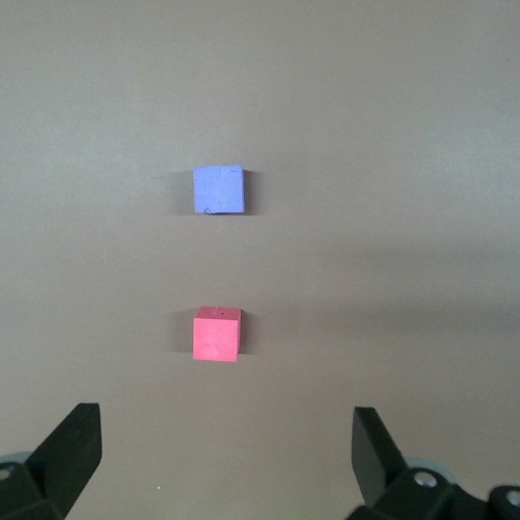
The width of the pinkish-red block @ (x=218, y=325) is 0.061 m.
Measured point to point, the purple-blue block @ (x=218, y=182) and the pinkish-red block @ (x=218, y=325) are 0.187 m apart.
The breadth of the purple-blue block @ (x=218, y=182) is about 0.062 m.
